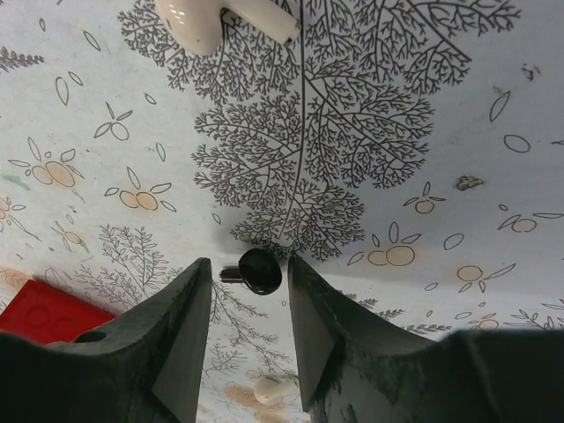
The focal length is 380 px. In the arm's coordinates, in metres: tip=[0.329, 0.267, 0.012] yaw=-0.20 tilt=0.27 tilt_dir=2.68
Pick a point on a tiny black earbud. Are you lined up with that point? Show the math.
Tiny black earbud: pixel (256, 272)
Going straight down, the gripper lands at: (249, 262)
Offset right in the picture: about 0.004 m
Offset up in the picture: about -0.002 m
Picture right, in the arm's axes = (cos(yaw), sin(yaw)) = (cos(-0.20), sin(-0.20)) = (0.980, -0.199)
Picture up, in the arm's axes = (-sin(yaw), cos(yaw)) = (0.199, 0.980)
Move = offset right * picture right + offset up * picture up = 0.004 * (0.980, -0.199) + (-0.002) * (0.199, 0.980) = (0.004, -0.003) m
Goal = tip + move = (0.329, 0.267) + (0.004, -0.003) = (0.333, 0.264) m
Distance to move = sqrt(0.004^2 + (-0.003)^2) = 0.005 m
Lined up (within 0.02 m)? 0.005 < 0.02, so yes
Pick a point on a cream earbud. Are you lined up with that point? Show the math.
Cream earbud: pixel (191, 19)
Going straight down, the gripper lands at: (249, 262)
Offset right in the picture: about -0.010 m
Offset up in the picture: about 0.090 m
Picture right, in the arm's axes = (cos(yaw), sin(yaw)) = (cos(-0.20), sin(-0.20)) = (0.980, -0.199)
Picture up, in the arm's axes = (-sin(yaw), cos(yaw)) = (0.199, 0.980)
Move = offset right * picture right + offset up * picture up = -0.010 * (0.980, -0.199) + 0.090 * (0.199, 0.980) = (0.008, 0.090) m
Goal = tip + move = (0.329, 0.267) + (0.008, 0.090) = (0.337, 0.357) m
Distance to move = sqrt(0.008^2 + 0.090^2) = 0.090 m
Lined up (within 0.02 m)? 0.090 >= 0.02, so no
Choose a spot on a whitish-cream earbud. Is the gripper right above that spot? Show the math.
Whitish-cream earbud: pixel (270, 389)
Going straight down, the gripper lands at: (249, 262)
Offset right in the picture: about 0.013 m
Offset up in the picture: about -0.123 m
Picture right, in the arm's axes = (cos(yaw), sin(yaw)) = (cos(-0.20), sin(-0.20)) = (0.980, -0.199)
Picture up, in the arm's axes = (-sin(yaw), cos(yaw)) = (0.199, 0.980)
Move = offset right * picture right + offset up * picture up = 0.013 * (0.980, -0.199) + (-0.123) * (0.199, 0.980) = (-0.012, -0.123) m
Goal = tip + move = (0.329, 0.267) + (-0.012, -0.123) = (0.317, 0.144) m
Distance to move = sqrt((-0.012)^2 + (-0.123)^2) = 0.124 m
Lined up (within 0.02 m)? 0.124 >= 0.02, so no
